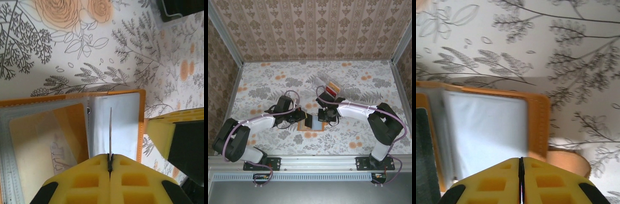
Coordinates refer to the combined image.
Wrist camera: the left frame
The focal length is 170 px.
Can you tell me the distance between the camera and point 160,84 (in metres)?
0.241

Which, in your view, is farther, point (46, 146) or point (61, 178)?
point (46, 146)

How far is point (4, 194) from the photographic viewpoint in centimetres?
10.0

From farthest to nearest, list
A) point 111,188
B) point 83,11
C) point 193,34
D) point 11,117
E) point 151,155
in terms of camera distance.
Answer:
point 193,34 > point 151,155 > point 83,11 > point 11,117 > point 111,188

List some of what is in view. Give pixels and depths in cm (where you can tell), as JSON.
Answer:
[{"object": "dark card", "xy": [109, 131]}, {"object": "orange-yellow card", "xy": [37, 144], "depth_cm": 11.2}]

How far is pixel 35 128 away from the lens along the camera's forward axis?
0.111m

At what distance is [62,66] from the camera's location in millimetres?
127

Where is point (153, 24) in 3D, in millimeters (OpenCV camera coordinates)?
(66, -100, 209)

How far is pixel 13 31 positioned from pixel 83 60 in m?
0.055

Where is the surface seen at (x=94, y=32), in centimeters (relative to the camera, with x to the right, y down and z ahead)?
(-0.6, -6.1, 14.5)

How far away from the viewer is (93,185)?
7.1cm

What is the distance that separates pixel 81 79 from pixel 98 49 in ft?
0.108

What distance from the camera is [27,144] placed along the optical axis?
4.24 inches

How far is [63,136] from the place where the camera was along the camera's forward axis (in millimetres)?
125

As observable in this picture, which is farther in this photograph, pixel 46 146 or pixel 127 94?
pixel 127 94

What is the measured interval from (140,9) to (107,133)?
0.476 feet

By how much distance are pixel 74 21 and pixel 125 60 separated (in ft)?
0.233

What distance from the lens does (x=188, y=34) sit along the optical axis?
0.973 feet
